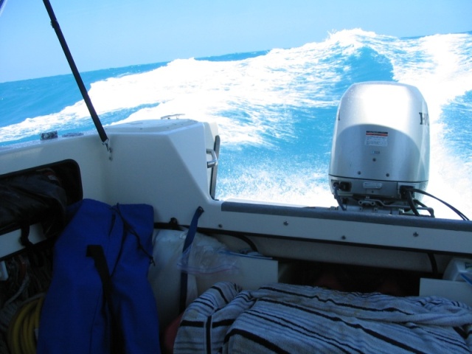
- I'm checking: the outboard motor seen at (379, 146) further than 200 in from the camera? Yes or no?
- No.
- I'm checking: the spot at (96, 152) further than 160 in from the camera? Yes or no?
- No.
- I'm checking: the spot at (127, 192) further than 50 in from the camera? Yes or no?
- Yes.
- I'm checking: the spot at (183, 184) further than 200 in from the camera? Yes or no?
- No.
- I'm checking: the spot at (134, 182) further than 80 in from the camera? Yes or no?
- Yes.
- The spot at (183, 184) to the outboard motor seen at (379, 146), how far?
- About 99.4 cm.
